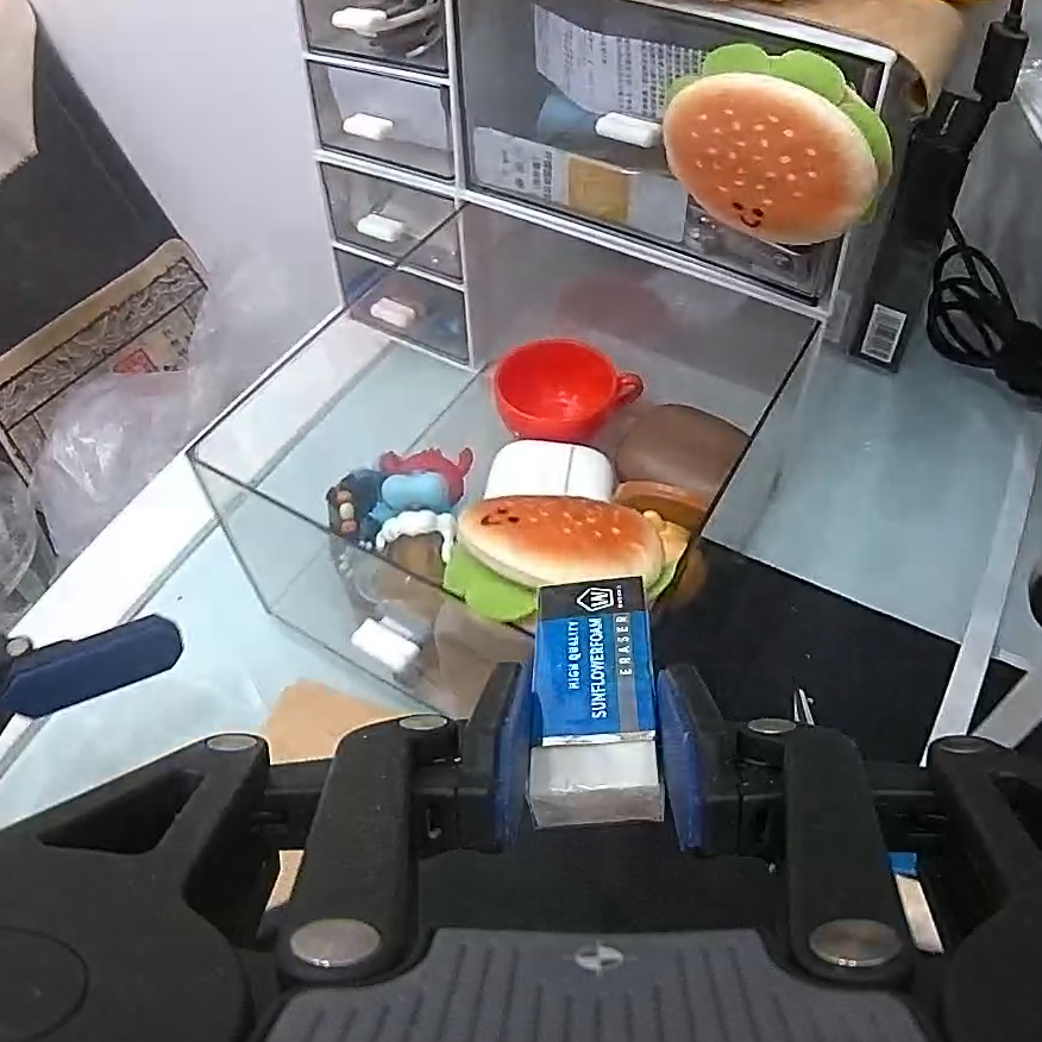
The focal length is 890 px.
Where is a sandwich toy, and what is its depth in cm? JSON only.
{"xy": [779, 150], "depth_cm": 21.4}
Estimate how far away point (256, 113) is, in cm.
58.4
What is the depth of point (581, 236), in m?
0.307
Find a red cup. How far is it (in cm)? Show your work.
Location: (554, 387)
Edges: (493, 383), (635, 397)
Apparent size = √((635 - 493)² + (397 - 383)²) = 143 px
Physical size ≈ 5.6 cm
Distance from the camera = focal length · physical size / apparent size = 890 · 5.6 / 143 = 34.9 cm
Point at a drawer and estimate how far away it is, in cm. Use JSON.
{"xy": [389, 118], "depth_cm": 31.3}
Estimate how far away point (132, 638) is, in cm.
22.3
